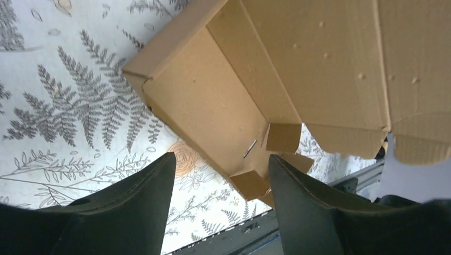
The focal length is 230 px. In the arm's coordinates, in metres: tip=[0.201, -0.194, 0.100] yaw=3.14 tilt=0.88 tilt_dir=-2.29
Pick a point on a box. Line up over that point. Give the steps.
Box: pixel (254, 66)
Going straight down, the gripper lands at: (163, 129)
Gap right in the picture ~ 0.091 m
Gap up in the picture ~ 0.060 m
Picture right, in the arm's axes = (cos(yaw), sin(yaw)) = (cos(3.14), sin(3.14)) = (-1.000, 0.002)
Picture up, in the arm's axes = (-sin(yaw), cos(yaw)) = (-0.002, -1.000)
Move = gap right * picture right + gap up * picture up = 0.091 * (-1.000, 0.002) + 0.060 * (-0.002, -1.000) = (-0.091, -0.060) m
Goal = tip + move = (0.201, -0.194) + (-0.091, -0.060) = (0.110, -0.254) m
Distance to move = sqrt((-0.091)**2 + (-0.060)**2) = 0.109 m
Already lined up (within 0.02 m)? 0.109 >= 0.02, so no
